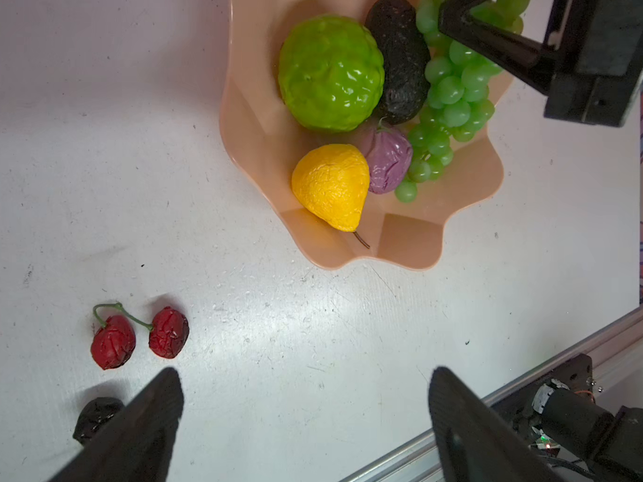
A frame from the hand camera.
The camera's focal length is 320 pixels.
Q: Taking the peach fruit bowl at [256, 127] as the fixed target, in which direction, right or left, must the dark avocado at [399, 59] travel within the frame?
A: Left.
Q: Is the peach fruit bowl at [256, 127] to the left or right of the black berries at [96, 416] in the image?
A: Right.
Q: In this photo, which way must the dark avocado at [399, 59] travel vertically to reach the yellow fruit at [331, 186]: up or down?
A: Down.
